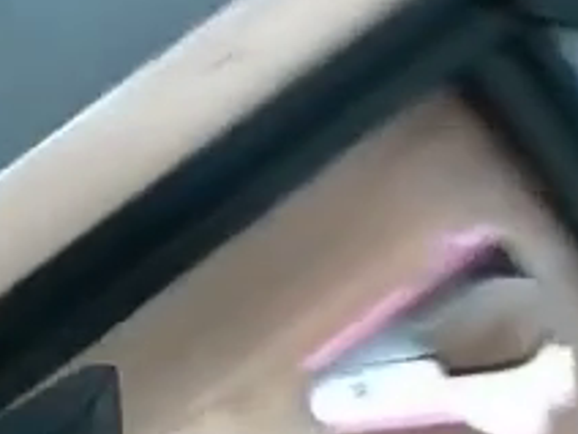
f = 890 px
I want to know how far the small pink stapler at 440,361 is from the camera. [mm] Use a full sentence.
The small pink stapler at 440,361 appears at a camera distance of 200 millimeters.
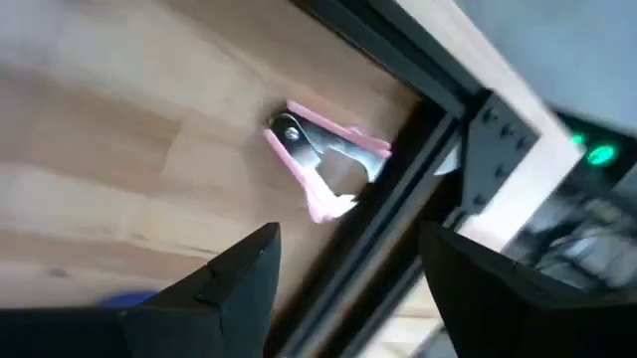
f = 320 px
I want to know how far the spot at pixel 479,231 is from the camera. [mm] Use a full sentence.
The spot at pixel 479,231 appears at a camera distance of 255 millimeters.
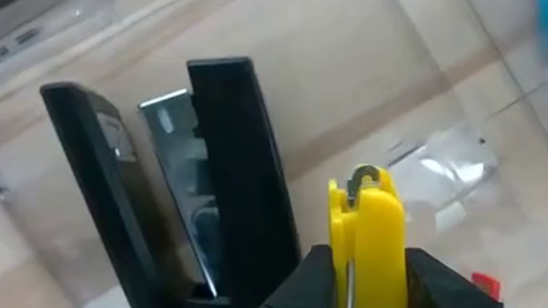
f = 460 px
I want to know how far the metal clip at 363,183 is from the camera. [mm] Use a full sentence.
The metal clip at 363,183 appears at a camera distance of 97 millimeters.
